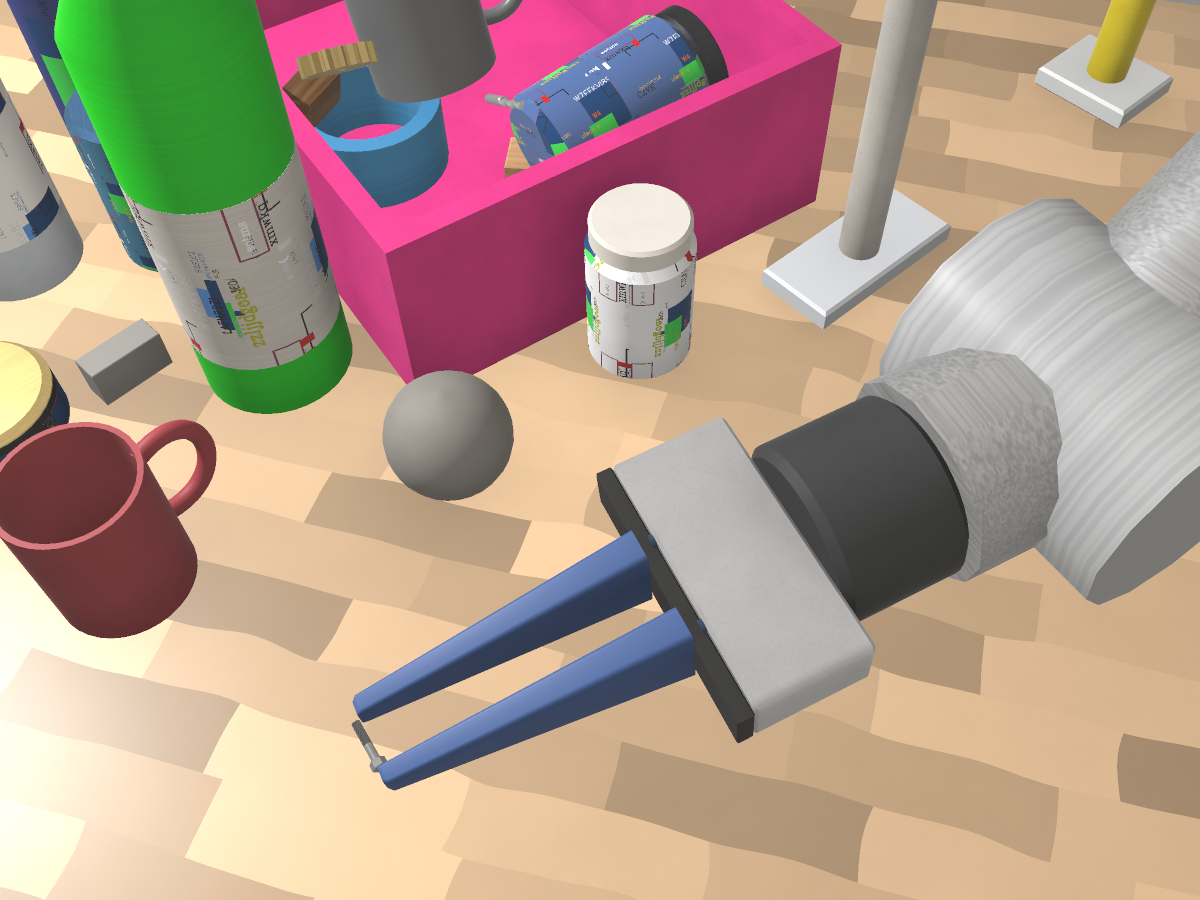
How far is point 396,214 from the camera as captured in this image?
0.783 metres

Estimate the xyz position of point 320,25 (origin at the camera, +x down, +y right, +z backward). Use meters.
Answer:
(-0.326, -0.215, -0.909)

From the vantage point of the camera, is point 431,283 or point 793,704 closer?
point 793,704

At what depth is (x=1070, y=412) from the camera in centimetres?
37.0

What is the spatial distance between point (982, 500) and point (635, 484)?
11.1 cm

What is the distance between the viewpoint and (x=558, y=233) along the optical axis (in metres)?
0.661

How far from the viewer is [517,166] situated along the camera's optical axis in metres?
0.765

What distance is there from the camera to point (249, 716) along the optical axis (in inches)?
22.77

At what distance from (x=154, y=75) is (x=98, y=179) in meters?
0.226

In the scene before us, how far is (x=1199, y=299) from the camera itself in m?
0.375

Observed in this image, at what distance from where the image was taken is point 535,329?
70.8cm

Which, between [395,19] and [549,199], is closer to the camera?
[549,199]

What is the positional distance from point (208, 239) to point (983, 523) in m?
0.395

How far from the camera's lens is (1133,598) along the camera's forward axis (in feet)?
1.992

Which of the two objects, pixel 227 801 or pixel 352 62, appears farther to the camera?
pixel 352 62

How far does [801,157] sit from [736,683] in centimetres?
46.9

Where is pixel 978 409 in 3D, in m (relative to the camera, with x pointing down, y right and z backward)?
(-0.013, 0.119, -0.372)
